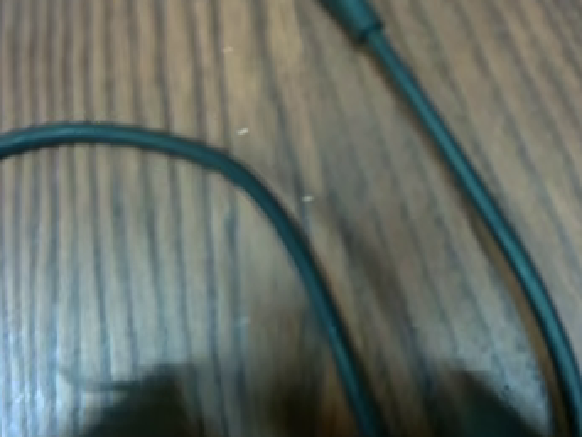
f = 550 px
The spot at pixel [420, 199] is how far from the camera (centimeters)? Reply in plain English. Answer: Measured from the camera, the spot at pixel [420, 199] is 10.8 cm away.
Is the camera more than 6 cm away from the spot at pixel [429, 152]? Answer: Yes
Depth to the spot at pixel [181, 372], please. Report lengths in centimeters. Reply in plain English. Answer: Measured from the camera, the spot at pixel [181, 372] is 10.5 cm away.
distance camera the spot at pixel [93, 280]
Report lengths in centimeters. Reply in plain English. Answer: The estimated depth of the spot at pixel [93, 280] from the camera is 11.0 cm.
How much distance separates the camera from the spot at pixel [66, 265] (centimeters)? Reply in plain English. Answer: The z-distance from the camera to the spot at pixel [66, 265] is 11.1 cm.
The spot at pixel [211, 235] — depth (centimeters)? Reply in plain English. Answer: The spot at pixel [211, 235] has a depth from the camera of 11.0 cm.
